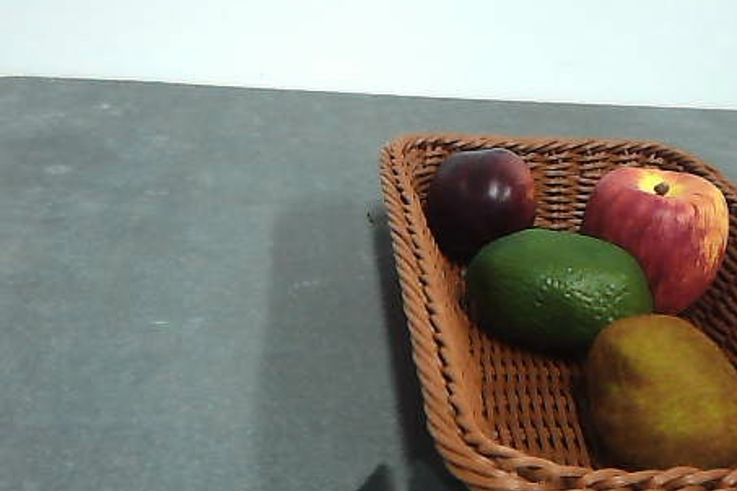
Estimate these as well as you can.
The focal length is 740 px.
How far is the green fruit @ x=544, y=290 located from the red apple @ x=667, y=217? About 75 millimeters
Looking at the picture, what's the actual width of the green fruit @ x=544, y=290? About 55 millimeters
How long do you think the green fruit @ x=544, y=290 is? About 86 millimeters
